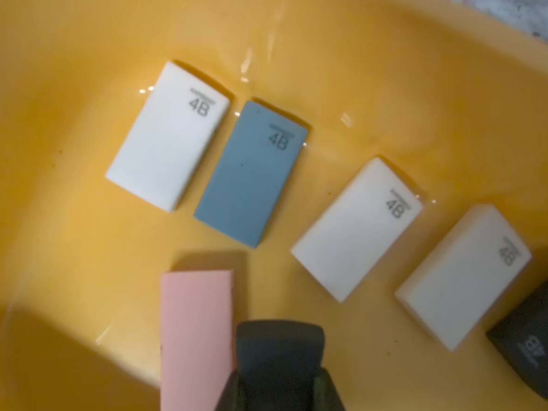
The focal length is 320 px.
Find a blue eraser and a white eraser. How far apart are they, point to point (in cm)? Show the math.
Blue eraser: pixel (258, 159), depth ≈ 11.1 cm
White eraser: pixel (151, 168), depth ≈ 10.8 cm
Offset across the image ≈ 3.6 cm
Depth offset = 11.1 - 10.8 = 0.3 cm
Total distance = sqrt(offset across the image^2 + depth offset^2) = sqrt(3.6^2 + 0.3^2) = 3.6 cm
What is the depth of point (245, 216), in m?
0.111
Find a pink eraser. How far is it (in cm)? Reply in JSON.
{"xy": [195, 294], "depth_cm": 10.8}
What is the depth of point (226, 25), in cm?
9.4
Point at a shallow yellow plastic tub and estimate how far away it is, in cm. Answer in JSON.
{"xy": [8, 41], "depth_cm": 8.4}
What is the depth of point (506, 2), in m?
0.136
